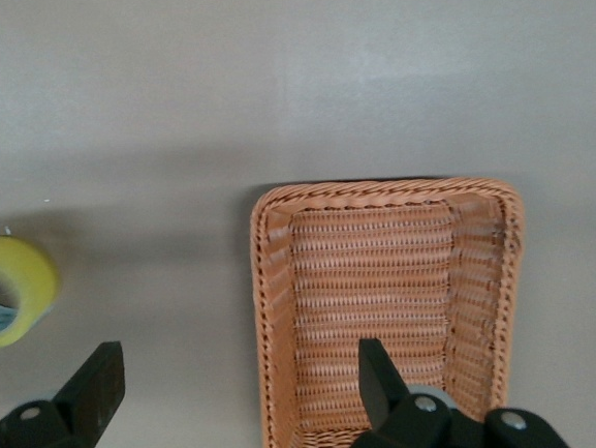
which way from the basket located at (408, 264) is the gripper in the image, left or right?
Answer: left
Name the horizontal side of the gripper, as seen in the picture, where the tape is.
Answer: left
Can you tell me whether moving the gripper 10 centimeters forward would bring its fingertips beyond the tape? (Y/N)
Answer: N
